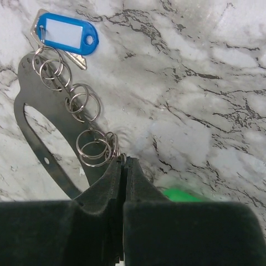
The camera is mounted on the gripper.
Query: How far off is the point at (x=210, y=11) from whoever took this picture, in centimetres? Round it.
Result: Approx. 12 cm
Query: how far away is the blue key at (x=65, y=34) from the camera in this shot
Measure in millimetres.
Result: Approx. 153 mm
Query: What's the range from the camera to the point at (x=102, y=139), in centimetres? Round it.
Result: Approx. 17 cm
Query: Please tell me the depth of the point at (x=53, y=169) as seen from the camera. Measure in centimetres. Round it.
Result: Approx. 21 cm
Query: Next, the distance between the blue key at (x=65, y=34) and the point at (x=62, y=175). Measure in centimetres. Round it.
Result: Approx. 12 cm
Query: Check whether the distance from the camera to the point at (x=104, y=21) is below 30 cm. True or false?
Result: True
